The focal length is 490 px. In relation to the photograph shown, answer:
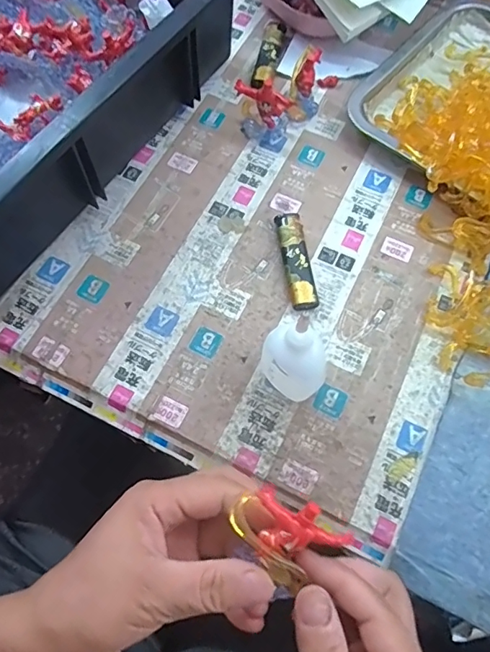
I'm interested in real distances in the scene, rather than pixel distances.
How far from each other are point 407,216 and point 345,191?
0.054 metres

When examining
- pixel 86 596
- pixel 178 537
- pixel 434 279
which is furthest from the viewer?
pixel 434 279

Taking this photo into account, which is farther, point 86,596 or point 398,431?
point 398,431

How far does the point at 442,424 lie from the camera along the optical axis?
1.076 feet

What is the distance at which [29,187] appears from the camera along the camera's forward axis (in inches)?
11.99

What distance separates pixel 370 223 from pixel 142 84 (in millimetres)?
201

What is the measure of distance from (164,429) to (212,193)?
0.646 ft

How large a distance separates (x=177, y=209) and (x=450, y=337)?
23.1 centimetres

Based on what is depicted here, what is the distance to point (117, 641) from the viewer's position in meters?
0.223

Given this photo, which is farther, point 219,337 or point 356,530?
point 219,337

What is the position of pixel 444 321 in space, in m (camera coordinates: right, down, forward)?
(0.145, -0.003, 0.358)

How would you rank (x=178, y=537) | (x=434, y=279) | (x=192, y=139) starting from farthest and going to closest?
(x=192, y=139)
(x=434, y=279)
(x=178, y=537)

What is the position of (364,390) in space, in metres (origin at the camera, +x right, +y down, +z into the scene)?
(0.083, 0.045, 0.340)

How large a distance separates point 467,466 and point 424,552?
0.201 feet

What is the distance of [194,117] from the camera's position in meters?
0.435

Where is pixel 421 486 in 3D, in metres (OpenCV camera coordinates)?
(0.113, 0.102, 0.313)

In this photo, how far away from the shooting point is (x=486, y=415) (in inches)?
13.01

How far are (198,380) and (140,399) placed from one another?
0.135ft

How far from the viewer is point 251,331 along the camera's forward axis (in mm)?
357

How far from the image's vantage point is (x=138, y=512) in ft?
0.820

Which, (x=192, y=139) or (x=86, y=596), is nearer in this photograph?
(x=86, y=596)

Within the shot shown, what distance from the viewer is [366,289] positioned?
371 mm

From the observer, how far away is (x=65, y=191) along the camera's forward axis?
35.5 centimetres
